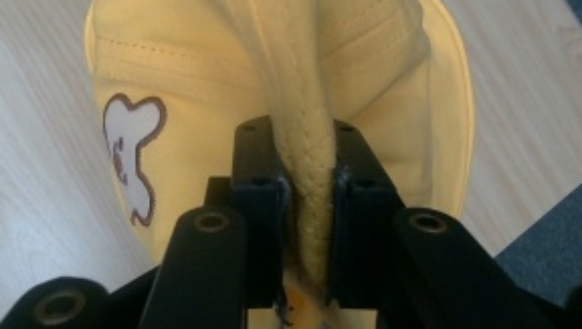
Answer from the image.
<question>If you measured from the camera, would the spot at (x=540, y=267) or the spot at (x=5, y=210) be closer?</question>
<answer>the spot at (x=5, y=210)</answer>
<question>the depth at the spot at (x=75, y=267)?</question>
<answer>28.4 centimetres</answer>
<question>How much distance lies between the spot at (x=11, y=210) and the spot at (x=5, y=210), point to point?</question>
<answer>0.4 centimetres</answer>
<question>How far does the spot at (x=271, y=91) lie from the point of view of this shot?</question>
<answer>8.9 centimetres</answer>
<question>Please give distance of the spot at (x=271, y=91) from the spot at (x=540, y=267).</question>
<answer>123.5 centimetres</answer>
